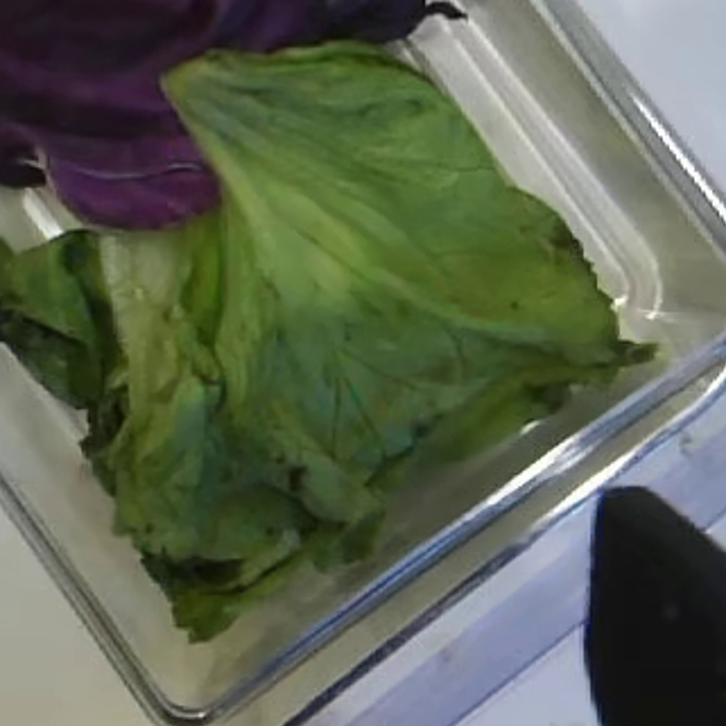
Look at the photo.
State the lateral offset of the lettuce @ x=274, y=360 with respect to the gripper tips.
The sideways correction needed to align the end effector with the lettuce @ x=274, y=360 is 0.1 cm left.

Along the gripper's pointing direction, how far is the fingertip plane from the lettuce @ x=274, y=360?
In the pointing direction, the distance still to close between the jaws and the lettuce @ x=274, y=360 is 9.0 cm.

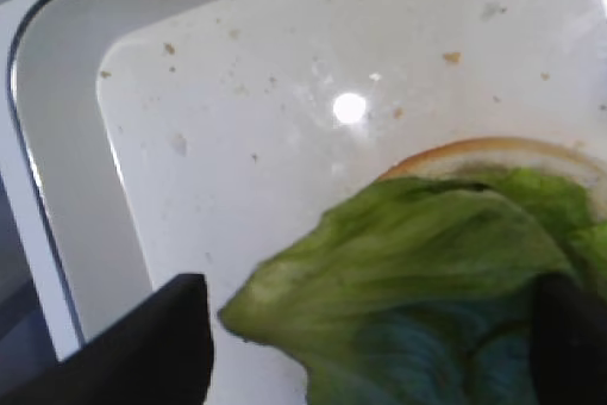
State the lateral offset of the lettuce @ x=399, y=301 with respect to the gripper tips.
The sideways correction needed to align the end effector with the lettuce @ x=399, y=301 is 0.5 cm right.

